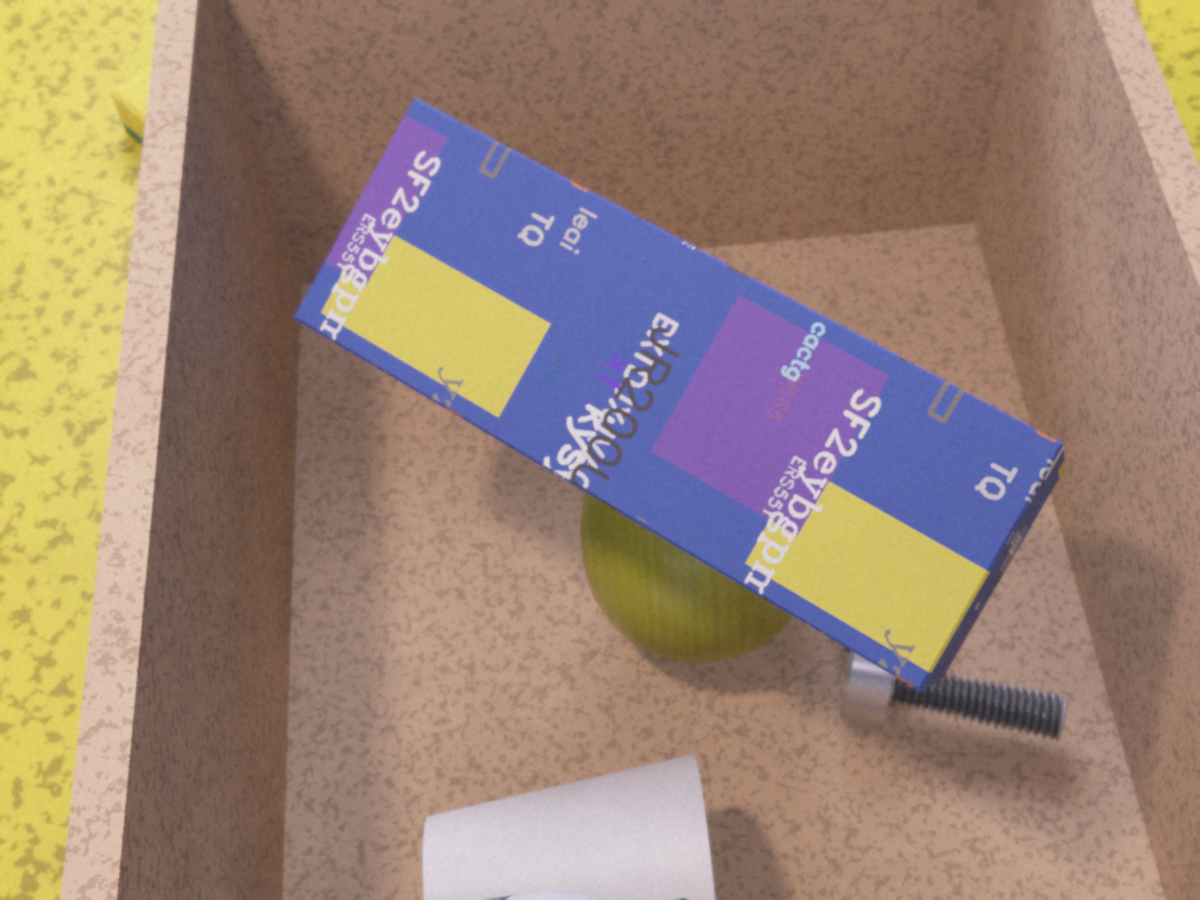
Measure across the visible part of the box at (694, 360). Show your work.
True span ≈ 7.0 cm
Edge pixels: (610, 506), (745, 274)
Apparent span = √((745 − 610)² + (506 − 274)²) = 268 px
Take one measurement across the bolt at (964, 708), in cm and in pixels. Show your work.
True span ≈ 7.0 cm
Edge pixels: (844, 685), (1062, 728)
Apparent span = √((1062 − 844)² + (728 − 685)²) = 222 px
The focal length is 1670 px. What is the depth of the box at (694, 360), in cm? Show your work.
Depth = focal length × true span / apparent span = 1670 × 7.0 / 268 = 43.6 cm
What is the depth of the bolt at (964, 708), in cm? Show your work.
Depth = focal length × true span / apparent span = 1670 × 7.0 / 222 = 52.7 cm
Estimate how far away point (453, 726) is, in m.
0.56
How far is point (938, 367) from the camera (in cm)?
63.9
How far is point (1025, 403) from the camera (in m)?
0.63
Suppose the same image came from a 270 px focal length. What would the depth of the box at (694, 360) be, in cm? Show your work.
Depth = focal length × true span / apparent span = 270 × 7.0 / 268 = 7.1 cm
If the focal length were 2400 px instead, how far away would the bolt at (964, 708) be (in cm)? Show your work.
Depth = focal length × true span / apparent span = 2400 × 7.0 / 222 = 75.7 cm
